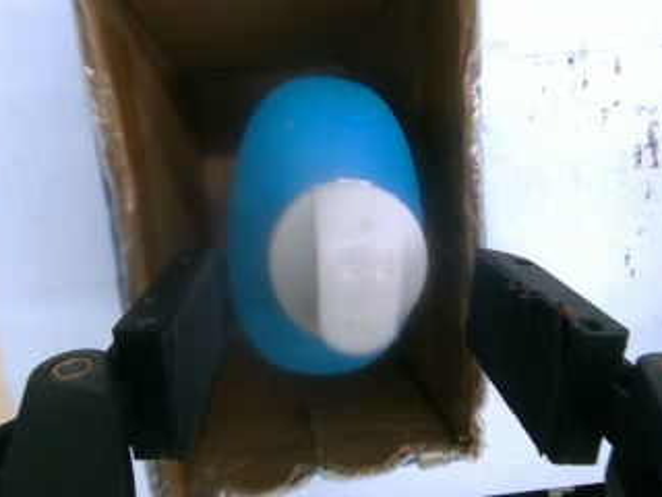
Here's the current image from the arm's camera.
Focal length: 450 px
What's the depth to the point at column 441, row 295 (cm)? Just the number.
14.3

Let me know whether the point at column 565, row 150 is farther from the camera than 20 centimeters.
Yes

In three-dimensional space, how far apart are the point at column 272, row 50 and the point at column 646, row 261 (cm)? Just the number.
28.5

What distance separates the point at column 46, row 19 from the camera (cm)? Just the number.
25.7

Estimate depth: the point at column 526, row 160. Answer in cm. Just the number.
29.9

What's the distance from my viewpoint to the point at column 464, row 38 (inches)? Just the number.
4.7

